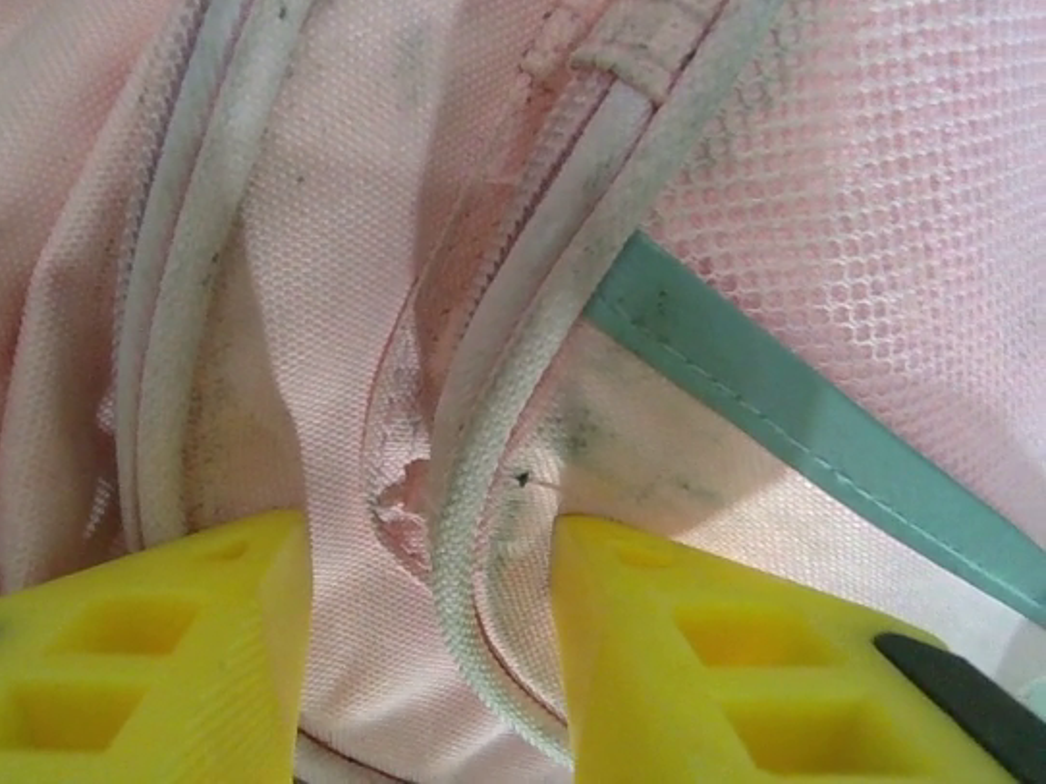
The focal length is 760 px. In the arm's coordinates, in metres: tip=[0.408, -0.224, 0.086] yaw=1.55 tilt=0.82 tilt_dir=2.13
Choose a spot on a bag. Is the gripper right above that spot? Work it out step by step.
Bag: pixel (448, 203)
Where the gripper would land: (433, 552)
Gap right in the image ≈ -0.002 m
Gap up in the image ≈ 0.044 m
Image right, in the arm's axes = (cos(yaw), sin(yaw)) = (cos(1.55), sin(1.55)) = (0.021, 1.000)
Image up, in the arm's axes = (-sin(yaw), cos(yaw)) = (-1.000, 0.021)
Move = gap right × image right + gap up × image up = -0.002 × (0.021, 1.000) + 0.044 × (-1.000, 0.021) = (-0.044, -0.001) m
New position = tip + move = (0.408, -0.224) + (-0.044, -0.001) = (0.364, -0.225) m
Distance to move = √((-0.044)² + (-0.001)²) = 0.044 m
Lined up (within 0.02 m)? 0.044 ≥ 0.02, so no
